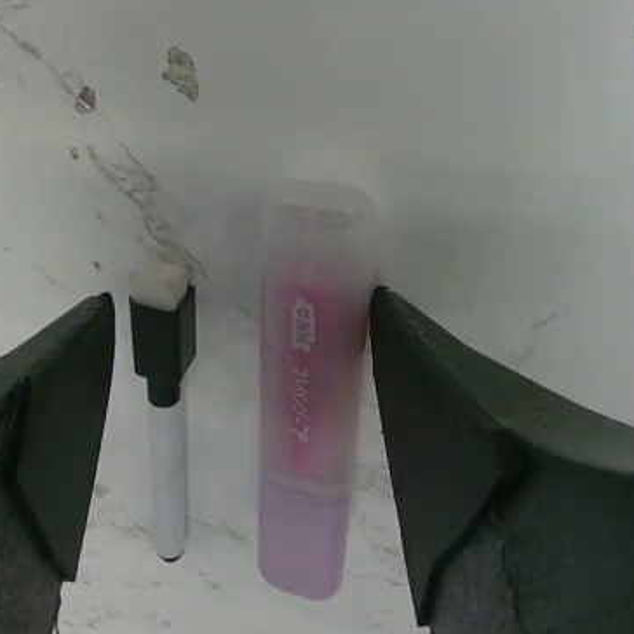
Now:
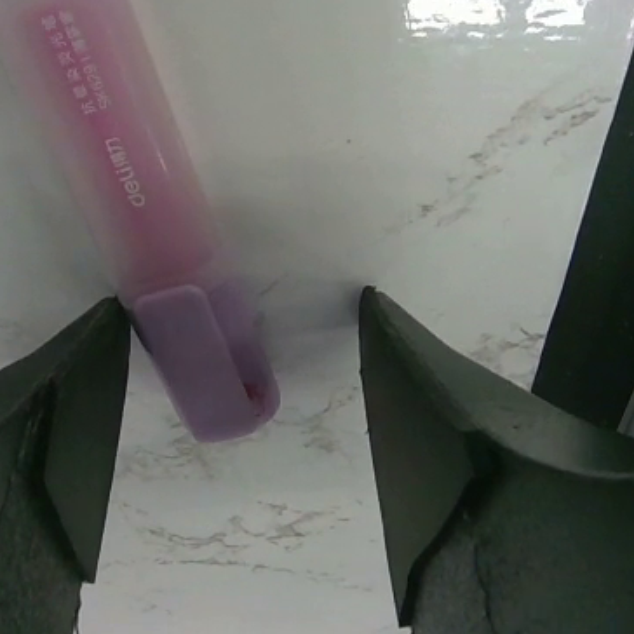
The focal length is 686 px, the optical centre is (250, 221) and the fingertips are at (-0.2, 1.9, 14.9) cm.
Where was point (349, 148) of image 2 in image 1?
out of view
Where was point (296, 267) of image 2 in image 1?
[578, 303]
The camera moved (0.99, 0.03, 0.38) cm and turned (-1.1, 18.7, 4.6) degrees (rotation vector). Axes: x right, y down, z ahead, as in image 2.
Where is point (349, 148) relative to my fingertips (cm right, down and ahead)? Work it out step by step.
Match in image 1: out of view, so can't triangulate
Depth by eye ≈ 13.2 cm
Right of the camera = (x - centre x) * depth / focal length = (349 - 250) * 13.2 / 686 = 1.9 cm
Down from the camera = (y - centre y) * depth / focal length = (148 - 221) * 13.2 / 686 = -1.4 cm
Offset = (right, down, depth) - fingertips = (1.9, -1.4, 13.2) - (-0.2, 1.9, 14.9) = (2.1, -3.3, -1.7) cm
Would closing now pinch that exact spot? no
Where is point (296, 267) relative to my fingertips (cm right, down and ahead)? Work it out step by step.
Match in image 1: (578, 303)
Lens distortion: too large to triangulate
Depth by eye ≈ 14.6 cm
Right of the camera = (x - centre x) * depth / focal length = (296 - 250) * 14.6 / 686 = 1.0 cm
Down from the camera = (y - centre y) * depth / focal length = (267 - 221) * 14.6 / 686 = 1.0 cm
Offset = (right, down, depth) - fingertips = (1.0, 1.0, 14.6) - (-0.2, 1.9, 14.9) = (1.2, -0.9, -0.3) cm
Would closing now pinch that exact spot? yes
